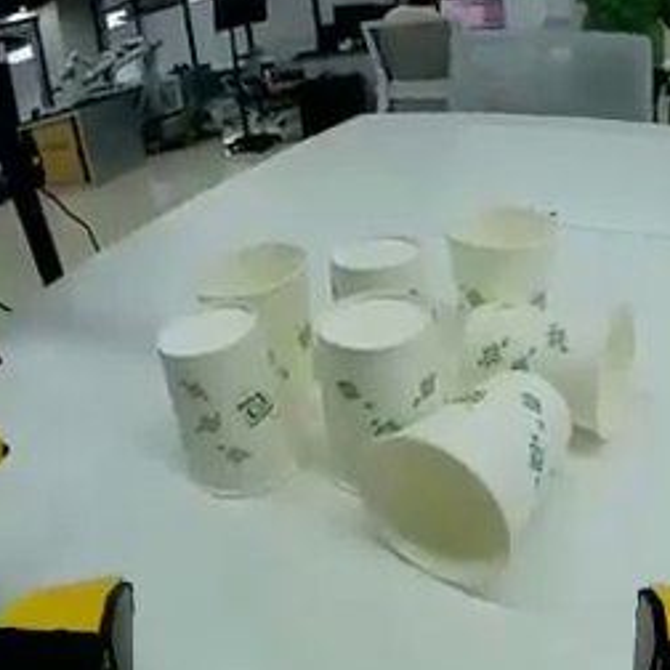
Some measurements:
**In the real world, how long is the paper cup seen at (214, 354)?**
10.0 centimeters

